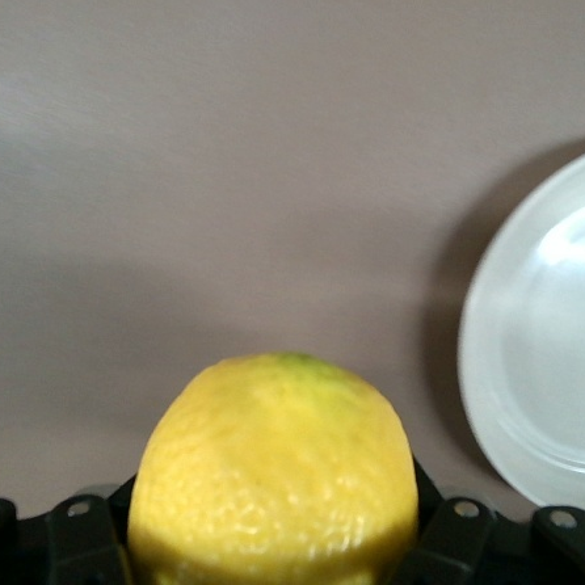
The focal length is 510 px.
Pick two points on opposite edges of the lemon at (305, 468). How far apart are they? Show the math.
True span ≈ 5.8 cm
Edge pixels: (139, 468), (413, 468)
Apparent span = 413 - 139 = 274 px
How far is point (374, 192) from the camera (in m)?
0.243
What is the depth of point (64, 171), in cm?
23.0
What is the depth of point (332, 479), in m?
0.094
